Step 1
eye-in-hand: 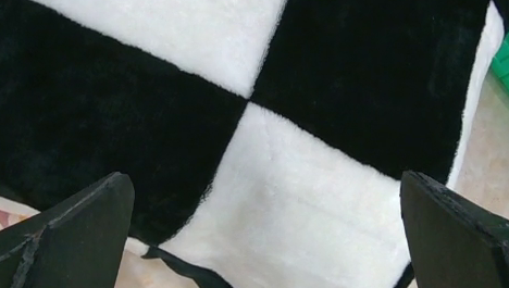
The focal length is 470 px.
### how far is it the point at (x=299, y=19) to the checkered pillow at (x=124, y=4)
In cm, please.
9.3

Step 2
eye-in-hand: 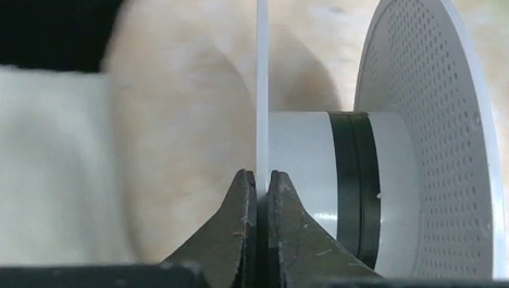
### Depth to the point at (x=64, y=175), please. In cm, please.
21.7

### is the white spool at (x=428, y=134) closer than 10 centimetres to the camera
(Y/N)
N.

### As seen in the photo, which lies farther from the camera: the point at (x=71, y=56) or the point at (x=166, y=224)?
point at (x=166, y=224)

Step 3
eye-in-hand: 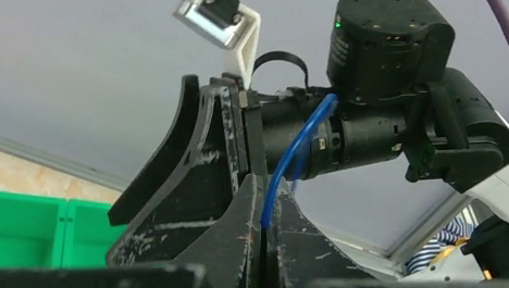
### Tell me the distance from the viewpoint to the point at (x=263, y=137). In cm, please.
28.3

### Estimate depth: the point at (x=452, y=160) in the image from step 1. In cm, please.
30.9

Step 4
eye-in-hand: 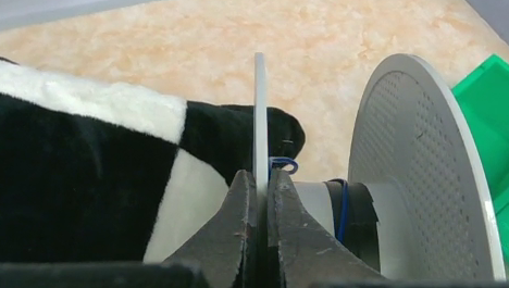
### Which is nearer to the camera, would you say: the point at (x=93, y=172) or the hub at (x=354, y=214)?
hub at (x=354, y=214)

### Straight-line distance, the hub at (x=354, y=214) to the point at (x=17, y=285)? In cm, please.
16.2

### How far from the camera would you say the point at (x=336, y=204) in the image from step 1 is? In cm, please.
27.3

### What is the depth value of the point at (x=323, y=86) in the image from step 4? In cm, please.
59.0

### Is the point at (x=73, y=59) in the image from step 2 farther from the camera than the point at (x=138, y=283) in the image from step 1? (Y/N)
N.

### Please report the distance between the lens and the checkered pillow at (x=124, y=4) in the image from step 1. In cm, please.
22.8

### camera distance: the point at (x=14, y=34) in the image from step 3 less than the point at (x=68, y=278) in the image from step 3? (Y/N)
N.

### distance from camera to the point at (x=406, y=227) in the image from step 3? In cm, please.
91.5

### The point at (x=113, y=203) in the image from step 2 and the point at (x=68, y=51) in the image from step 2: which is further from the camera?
point at (x=113, y=203) in the image from step 2

